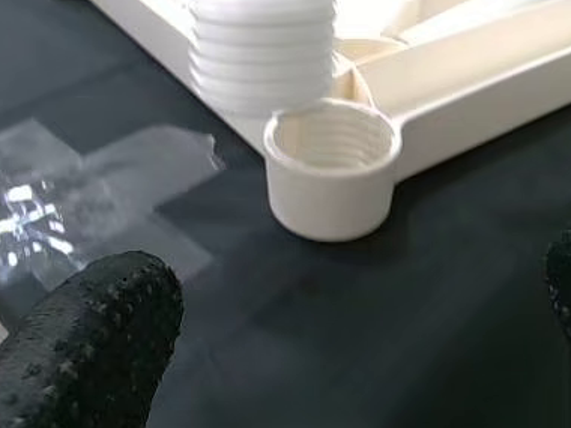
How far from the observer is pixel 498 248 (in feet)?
0.755

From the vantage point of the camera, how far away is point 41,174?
10.94 inches

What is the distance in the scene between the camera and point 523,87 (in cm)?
27.7

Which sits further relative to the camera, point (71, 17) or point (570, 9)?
point (71, 17)

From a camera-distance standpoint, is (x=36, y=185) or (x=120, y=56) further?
(x=120, y=56)

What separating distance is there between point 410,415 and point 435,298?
4.4 cm

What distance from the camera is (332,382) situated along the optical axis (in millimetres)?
188

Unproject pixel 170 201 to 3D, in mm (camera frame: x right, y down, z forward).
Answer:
(-48, -5, 260)

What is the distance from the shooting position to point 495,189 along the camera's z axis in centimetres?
25.6

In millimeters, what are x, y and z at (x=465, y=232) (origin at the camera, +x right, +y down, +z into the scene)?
(71, 7, 238)

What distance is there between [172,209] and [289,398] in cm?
10.3

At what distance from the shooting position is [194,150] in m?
0.288

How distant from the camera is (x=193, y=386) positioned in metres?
0.190

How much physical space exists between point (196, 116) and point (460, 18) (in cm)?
14.9

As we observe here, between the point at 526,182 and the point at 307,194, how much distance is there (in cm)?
10.0

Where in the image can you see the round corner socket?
(328, 150)

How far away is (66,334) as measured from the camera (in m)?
0.071

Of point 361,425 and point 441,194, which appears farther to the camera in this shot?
point 441,194
